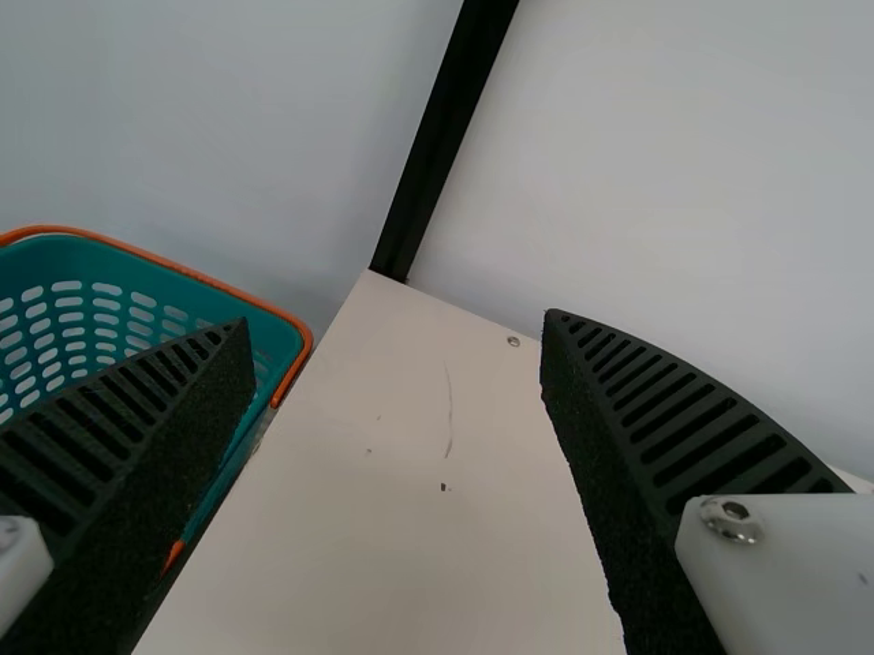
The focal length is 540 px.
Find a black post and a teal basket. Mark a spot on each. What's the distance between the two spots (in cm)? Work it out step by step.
Black post: at (444, 137), depth ≈ 46.6 cm
Teal basket: at (164, 292), depth ≈ 50.1 cm
Offset across the image ≈ 29.6 cm
Depth offset = 50.1 − 46.6 = 3.5 cm
Distance = √(offset across the image² + depth offset²) = √(29.6² + 3.5²) = 29.8 cm
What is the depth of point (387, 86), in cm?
48.6
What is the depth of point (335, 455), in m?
0.36
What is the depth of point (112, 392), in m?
0.10
